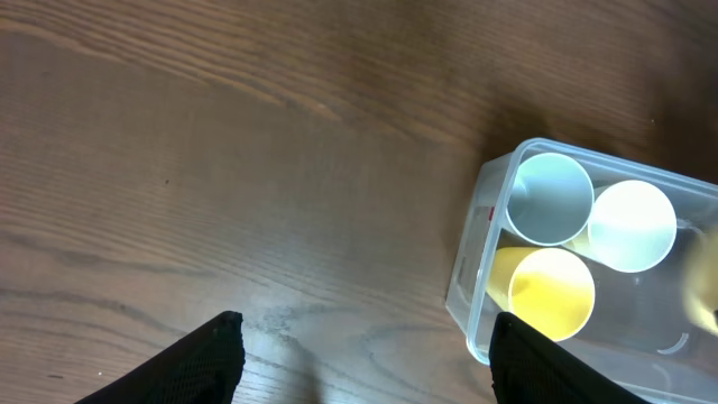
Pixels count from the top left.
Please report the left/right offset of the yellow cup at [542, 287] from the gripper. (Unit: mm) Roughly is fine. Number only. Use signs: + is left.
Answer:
-164
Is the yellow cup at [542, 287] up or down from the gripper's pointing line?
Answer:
down
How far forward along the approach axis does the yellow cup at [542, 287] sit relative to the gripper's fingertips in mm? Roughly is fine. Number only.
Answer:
191
